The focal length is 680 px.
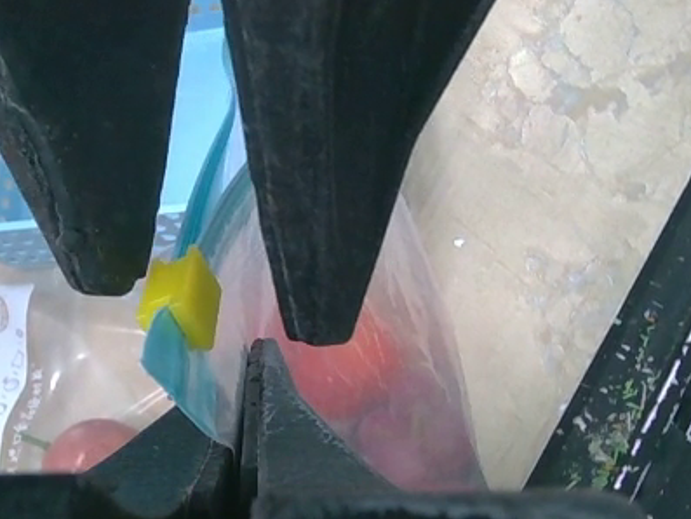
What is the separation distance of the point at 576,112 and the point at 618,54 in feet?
0.171

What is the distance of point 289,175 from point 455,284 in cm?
35.2

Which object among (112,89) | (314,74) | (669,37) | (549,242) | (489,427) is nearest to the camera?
(314,74)

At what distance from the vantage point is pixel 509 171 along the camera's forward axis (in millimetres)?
437

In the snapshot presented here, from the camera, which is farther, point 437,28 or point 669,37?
point 669,37

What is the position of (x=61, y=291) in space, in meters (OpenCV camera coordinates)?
(-0.192, 0.022, 0.443)

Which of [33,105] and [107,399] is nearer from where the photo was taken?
[33,105]

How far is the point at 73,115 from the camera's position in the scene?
79 millimetres

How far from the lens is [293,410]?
3.96 inches

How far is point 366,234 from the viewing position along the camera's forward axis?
0.272 feet

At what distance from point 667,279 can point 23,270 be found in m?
0.409

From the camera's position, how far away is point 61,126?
0.253 feet

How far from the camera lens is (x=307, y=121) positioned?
65mm

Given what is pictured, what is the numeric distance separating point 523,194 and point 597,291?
0.074 metres

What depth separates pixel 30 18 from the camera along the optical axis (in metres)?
0.070

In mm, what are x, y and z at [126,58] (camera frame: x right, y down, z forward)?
(-29, -26, 85)

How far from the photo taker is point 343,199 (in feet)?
0.243

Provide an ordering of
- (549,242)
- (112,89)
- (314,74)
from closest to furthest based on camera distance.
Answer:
(314,74) → (112,89) → (549,242)

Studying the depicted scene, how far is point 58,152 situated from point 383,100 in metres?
0.039

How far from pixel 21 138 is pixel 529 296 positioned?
0.360m

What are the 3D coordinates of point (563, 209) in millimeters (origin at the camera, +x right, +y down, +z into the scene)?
(131, -30, 422)

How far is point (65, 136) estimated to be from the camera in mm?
78

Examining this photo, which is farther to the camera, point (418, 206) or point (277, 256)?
point (418, 206)
